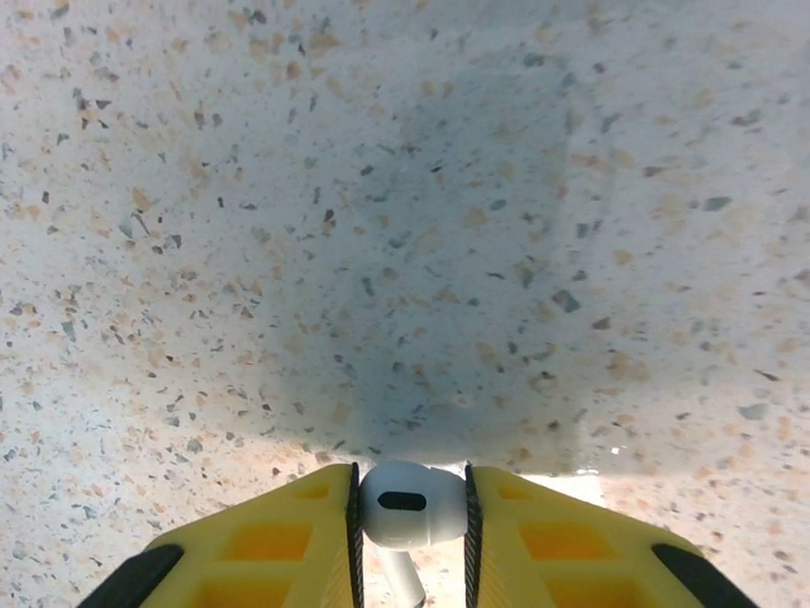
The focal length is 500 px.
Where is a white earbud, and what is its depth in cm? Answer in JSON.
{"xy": [403, 503], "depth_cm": 8.1}
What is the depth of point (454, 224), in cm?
8.6
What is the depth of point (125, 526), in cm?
11.8
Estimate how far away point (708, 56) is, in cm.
7.4
